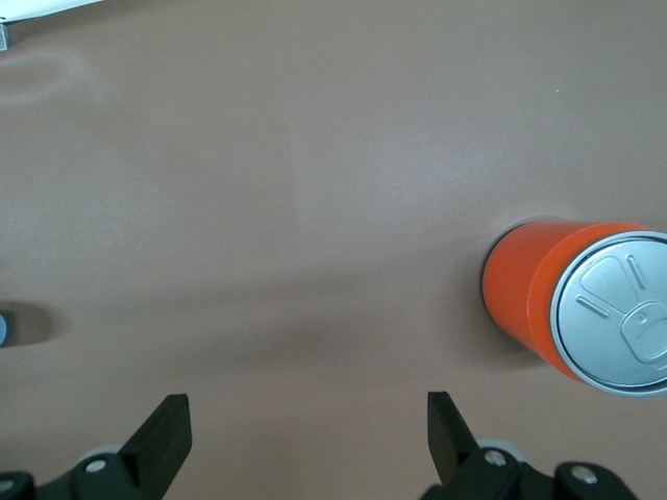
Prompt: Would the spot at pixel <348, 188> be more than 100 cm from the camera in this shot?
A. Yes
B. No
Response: B.

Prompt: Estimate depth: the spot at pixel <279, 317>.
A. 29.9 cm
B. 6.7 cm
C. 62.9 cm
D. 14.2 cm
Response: C.

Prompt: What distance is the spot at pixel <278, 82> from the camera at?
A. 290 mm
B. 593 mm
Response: B.

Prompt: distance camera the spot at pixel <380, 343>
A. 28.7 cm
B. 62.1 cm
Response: B.

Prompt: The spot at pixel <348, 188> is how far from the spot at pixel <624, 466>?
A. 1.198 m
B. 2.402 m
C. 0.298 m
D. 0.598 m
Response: D.

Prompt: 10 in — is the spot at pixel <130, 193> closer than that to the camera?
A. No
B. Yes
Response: A.

